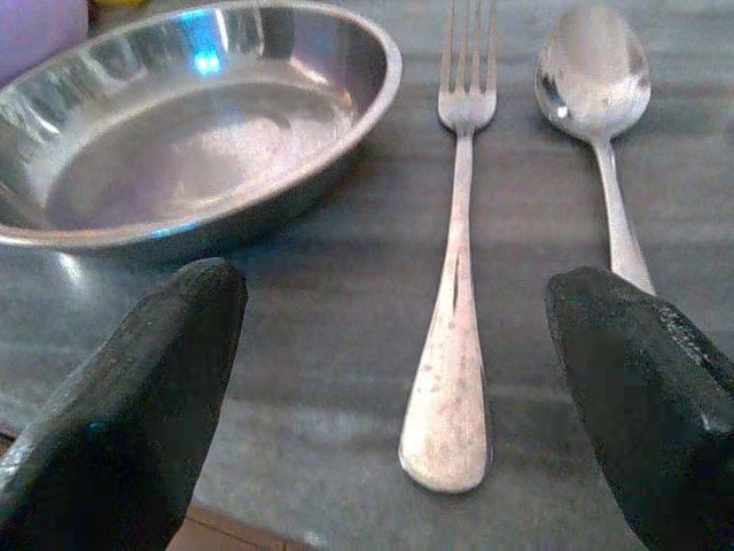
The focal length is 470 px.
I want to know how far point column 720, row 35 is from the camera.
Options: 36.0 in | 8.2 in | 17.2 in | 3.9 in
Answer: 8.2 in
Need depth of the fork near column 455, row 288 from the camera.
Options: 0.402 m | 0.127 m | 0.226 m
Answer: 0.127 m
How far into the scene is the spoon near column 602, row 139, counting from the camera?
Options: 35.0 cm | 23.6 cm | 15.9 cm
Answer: 15.9 cm
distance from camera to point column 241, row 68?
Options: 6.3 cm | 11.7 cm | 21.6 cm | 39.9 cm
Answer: 21.6 cm
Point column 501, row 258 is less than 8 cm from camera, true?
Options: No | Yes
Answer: No
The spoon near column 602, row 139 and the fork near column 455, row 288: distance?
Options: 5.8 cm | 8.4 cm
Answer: 8.4 cm
